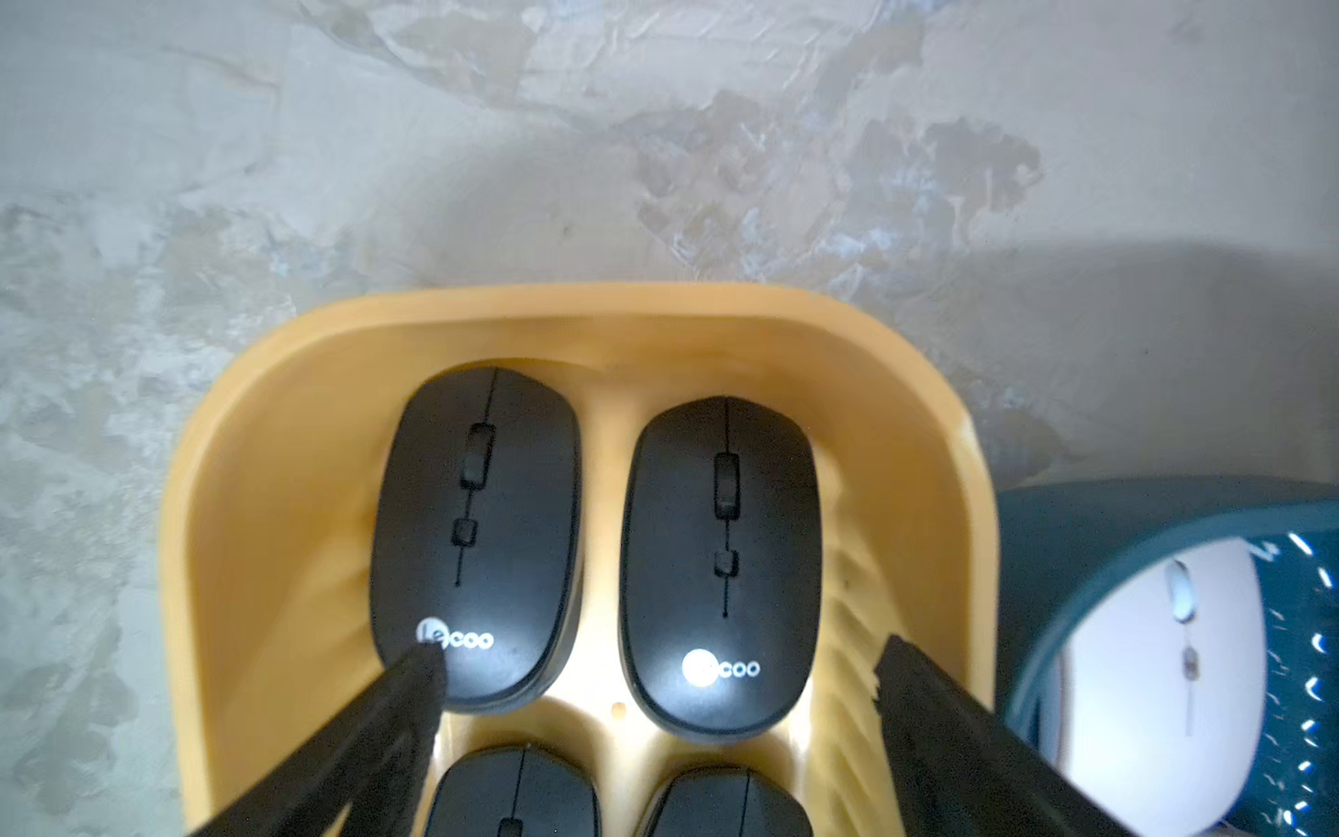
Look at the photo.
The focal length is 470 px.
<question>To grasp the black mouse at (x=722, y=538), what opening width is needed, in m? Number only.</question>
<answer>0.054</answer>
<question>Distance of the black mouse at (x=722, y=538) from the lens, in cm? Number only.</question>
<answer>12.7</answer>
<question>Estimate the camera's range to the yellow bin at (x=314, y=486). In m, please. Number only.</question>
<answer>0.125</answer>
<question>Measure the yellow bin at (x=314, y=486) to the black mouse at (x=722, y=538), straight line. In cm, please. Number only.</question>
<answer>11.0</answer>
